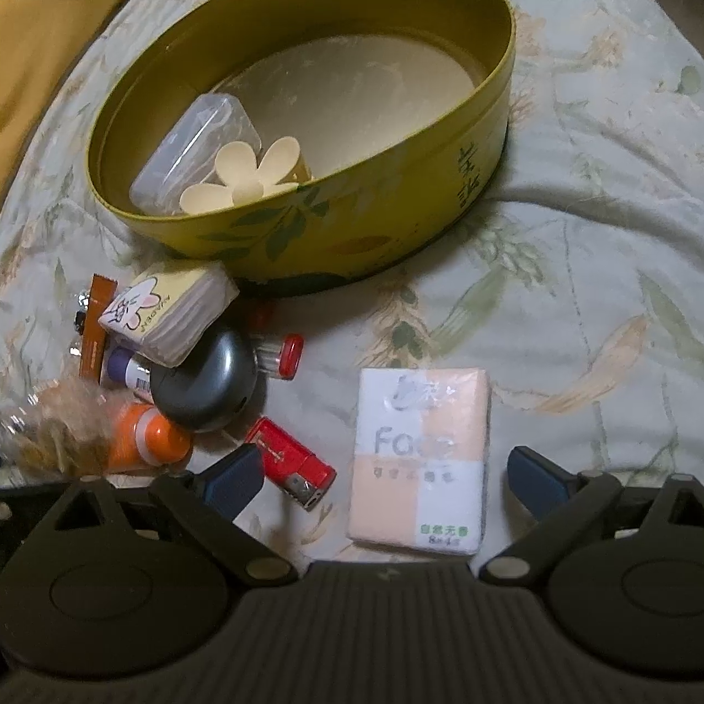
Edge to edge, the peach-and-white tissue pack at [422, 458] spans 5.0 centimeters.
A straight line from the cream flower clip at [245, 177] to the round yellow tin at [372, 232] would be 8.8 centimeters long.
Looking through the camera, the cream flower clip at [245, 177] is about 20.4 centimeters away.
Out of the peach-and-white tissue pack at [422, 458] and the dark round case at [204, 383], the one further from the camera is the dark round case.
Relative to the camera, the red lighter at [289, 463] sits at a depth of 18.2 centimeters.
